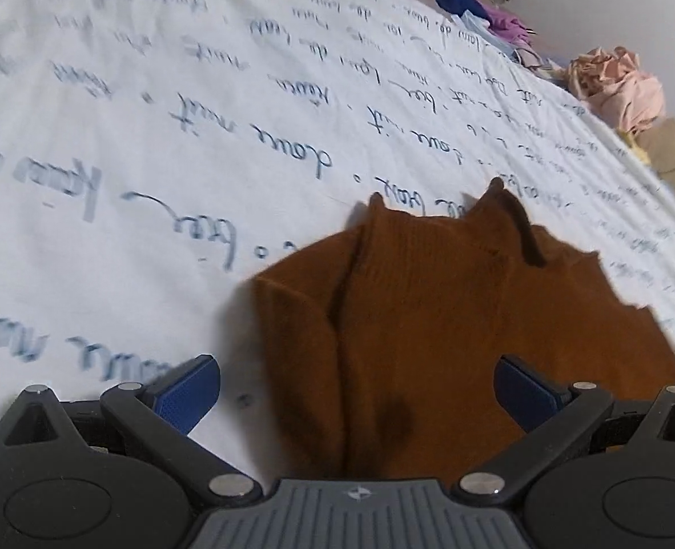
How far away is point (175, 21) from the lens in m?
0.231

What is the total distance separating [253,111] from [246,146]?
0.103 feet

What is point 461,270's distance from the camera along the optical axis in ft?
0.776

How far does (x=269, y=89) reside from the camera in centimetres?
24.2

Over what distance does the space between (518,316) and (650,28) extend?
226.1cm

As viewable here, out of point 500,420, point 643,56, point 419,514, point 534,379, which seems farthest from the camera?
point 643,56

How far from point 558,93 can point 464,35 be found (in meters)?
0.267

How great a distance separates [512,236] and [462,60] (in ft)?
1.027

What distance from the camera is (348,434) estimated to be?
0.481 feet

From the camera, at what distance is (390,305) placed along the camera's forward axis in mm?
197

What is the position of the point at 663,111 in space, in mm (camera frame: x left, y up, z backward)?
(-974, 479, -933)

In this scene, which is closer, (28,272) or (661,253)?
(28,272)

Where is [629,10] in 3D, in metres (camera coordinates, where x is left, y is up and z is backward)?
(-1.471, 1.327, -1.472)

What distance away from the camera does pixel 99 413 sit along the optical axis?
8.6 cm

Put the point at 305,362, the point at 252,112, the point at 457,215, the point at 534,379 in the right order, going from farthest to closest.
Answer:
the point at 457,215
the point at 252,112
the point at 305,362
the point at 534,379

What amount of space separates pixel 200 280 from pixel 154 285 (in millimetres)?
19

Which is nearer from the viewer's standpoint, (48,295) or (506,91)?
(48,295)

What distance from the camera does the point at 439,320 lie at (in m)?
0.208

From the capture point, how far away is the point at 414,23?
443 mm

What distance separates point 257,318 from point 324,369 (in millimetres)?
34

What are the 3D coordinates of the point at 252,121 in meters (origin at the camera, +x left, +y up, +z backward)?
(0.046, 0.082, -0.217)

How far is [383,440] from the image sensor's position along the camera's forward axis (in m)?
0.156

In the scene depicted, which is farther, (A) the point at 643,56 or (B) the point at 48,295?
(A) the point at 643,56
